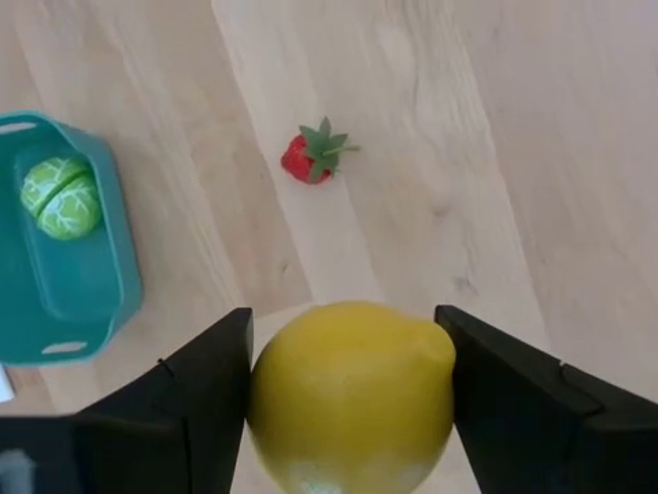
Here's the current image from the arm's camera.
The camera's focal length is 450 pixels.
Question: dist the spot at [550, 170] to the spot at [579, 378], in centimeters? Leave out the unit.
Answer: 23.5

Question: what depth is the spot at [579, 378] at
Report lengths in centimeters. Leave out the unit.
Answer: 7.0

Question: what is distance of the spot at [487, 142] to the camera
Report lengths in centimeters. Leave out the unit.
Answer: 27.6

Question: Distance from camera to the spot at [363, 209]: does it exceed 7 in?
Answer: Yes.

